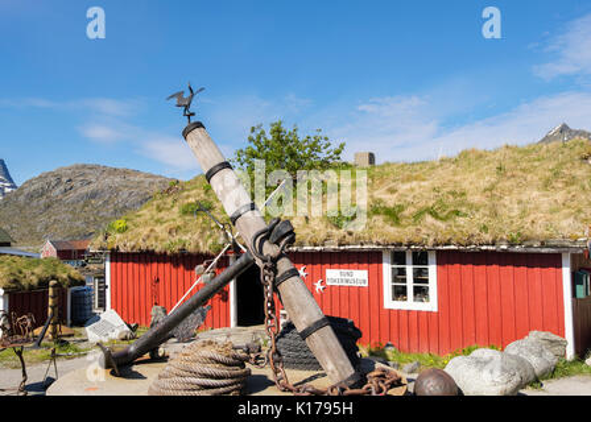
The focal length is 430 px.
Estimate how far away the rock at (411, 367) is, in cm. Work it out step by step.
Edge pixels: (402, 371), (420, 364)
Physical span ≈ 40.7 cm
Span in the image = √((420 − 402)² + (371 − 364)²) = 19 px
Distance from the camera = focal length × physical span ÷ span in the image = 430 × 40.7 ÷ 19 = 921.1 cm
